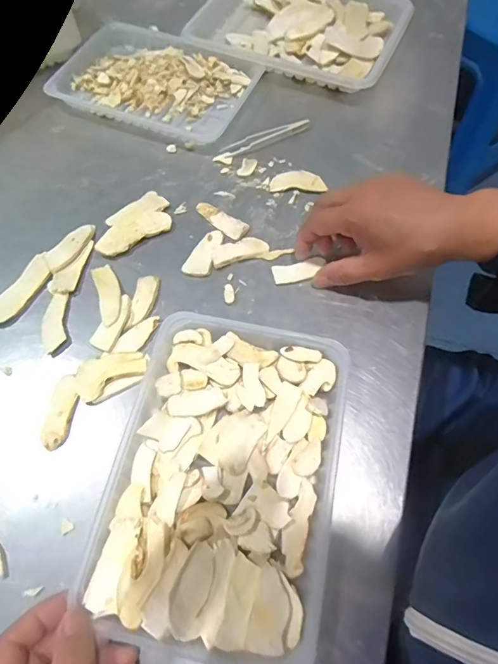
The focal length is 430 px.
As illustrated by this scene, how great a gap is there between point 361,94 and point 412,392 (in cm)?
37.6

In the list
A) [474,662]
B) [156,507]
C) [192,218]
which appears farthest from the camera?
[192,218]

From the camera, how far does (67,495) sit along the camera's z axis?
0.326m

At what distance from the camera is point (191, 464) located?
324mm

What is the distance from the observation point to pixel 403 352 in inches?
15.08

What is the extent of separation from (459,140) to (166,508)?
4.712 feet

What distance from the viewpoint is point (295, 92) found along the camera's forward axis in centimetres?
54.4

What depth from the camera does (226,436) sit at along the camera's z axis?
0.333 meters

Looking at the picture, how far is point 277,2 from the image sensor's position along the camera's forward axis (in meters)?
0.583

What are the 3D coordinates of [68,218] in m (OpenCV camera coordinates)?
(-0.188, -0.119, 0.446)

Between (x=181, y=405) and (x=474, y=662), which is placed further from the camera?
(x=181, y=405)

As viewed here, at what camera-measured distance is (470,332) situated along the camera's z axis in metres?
0.527

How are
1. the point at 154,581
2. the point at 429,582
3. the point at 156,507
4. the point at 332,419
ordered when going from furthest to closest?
the point at 332,419 > the point at 156,507 > the point at 154,581 > the point at 429,582

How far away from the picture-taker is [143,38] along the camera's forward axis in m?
0.567

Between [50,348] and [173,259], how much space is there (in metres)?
0.140

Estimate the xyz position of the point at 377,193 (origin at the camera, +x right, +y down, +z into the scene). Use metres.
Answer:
(0.104, -0.112, 0.346)

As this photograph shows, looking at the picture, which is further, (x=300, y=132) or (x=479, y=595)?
(x=300, y=132)

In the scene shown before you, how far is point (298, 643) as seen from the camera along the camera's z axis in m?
0.271

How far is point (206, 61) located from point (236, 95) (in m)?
0.062

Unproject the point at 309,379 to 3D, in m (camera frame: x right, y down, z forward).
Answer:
(0.050, 0.039, 0.355)

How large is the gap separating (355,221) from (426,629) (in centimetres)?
27.4

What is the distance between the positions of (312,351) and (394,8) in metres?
0.528

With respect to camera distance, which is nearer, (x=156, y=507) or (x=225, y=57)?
(x=156, y=507)
